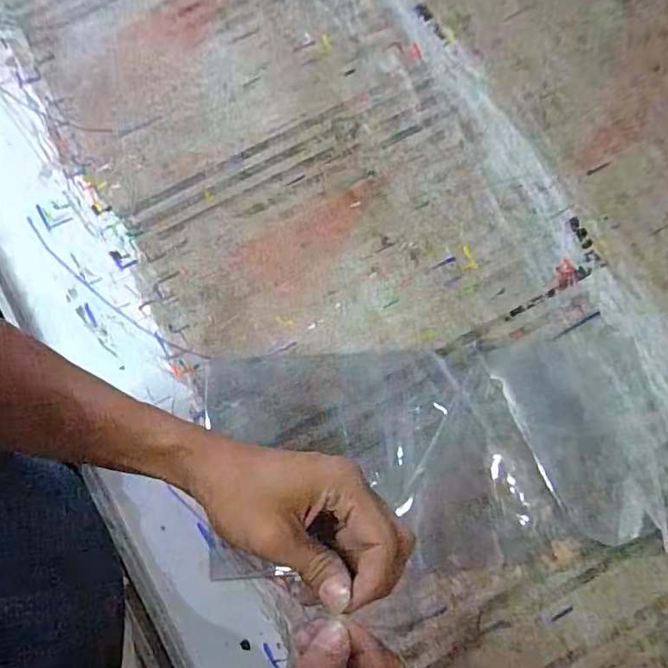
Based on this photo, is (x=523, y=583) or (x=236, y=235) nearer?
(x=523, y=583)

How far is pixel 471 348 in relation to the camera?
2.141 ft

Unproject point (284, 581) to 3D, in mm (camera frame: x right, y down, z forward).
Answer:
(-56, 272, 549)

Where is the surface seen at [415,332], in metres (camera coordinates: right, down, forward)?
(0.090, 0.006, 0.657)

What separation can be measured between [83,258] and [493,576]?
594mm

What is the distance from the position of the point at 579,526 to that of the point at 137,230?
0.61m

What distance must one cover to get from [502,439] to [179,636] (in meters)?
0.41

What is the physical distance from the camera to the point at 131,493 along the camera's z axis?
0.55m

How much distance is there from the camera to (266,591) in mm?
541

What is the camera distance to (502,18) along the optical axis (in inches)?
32.22

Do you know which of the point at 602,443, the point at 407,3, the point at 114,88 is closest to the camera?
the point at 602,443

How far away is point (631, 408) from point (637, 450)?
47mm

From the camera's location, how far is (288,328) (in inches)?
25.40

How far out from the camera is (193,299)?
0.65 meters

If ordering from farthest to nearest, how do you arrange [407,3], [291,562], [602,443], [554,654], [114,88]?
[407,3] → [114,88] → [602,443] → [554,654] → [291,562]

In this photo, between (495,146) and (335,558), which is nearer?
(335,558)

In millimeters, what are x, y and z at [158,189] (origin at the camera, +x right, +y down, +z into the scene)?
(-222, -169, 692)

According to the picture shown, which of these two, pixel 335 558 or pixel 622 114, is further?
pixel 622 114

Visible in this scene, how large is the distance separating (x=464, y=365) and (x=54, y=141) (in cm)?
57.7

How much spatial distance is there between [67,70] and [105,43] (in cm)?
6.4

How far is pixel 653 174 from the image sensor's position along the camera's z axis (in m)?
0.74

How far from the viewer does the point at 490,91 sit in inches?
30.82

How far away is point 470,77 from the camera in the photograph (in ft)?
2.58
